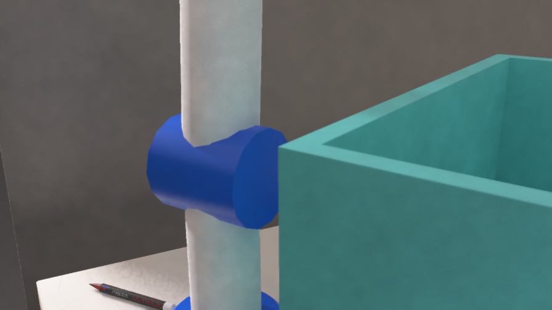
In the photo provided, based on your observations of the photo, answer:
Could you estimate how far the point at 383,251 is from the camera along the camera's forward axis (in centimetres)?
23.0

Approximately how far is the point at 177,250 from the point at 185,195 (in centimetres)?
24.7

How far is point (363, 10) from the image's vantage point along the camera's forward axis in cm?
82.6

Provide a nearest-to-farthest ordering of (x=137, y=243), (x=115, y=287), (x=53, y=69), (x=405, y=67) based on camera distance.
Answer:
1. (x=115, y=287)
2. (x=53, y=69)
3. (x=137, y=243)
4. (x=405, y=67)

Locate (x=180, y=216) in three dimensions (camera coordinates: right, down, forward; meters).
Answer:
(-0.128, 0.082, 0.787)

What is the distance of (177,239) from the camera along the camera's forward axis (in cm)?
79.5

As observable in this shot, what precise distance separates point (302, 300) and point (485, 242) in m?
0.09

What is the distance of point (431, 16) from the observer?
0.89 metres

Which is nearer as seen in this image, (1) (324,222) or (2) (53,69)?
(1) (324,222)

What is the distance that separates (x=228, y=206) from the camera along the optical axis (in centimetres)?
37.3

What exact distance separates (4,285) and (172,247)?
1.20 metres

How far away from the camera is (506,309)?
0.20 metres

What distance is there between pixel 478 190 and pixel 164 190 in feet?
0.82

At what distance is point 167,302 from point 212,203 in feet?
0.58

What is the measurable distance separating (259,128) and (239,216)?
0.06 m

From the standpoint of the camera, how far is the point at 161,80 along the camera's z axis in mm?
722

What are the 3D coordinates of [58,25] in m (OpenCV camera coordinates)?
(-0.242, -0.144, 0.650)

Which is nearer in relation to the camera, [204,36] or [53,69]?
[204,36]

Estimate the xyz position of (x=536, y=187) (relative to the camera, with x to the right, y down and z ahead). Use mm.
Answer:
(210, 27, 472)

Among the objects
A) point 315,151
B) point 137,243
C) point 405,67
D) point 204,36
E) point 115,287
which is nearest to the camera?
point 315,151

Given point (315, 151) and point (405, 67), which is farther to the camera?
point (405, 67)

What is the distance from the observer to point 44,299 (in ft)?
1.76

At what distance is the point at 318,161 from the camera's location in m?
0.24
